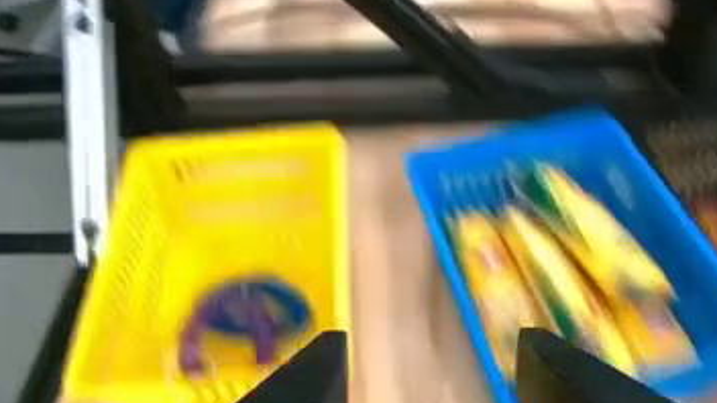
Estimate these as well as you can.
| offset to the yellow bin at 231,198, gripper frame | 0.096m left, 0.044m down, 0.259m forward |
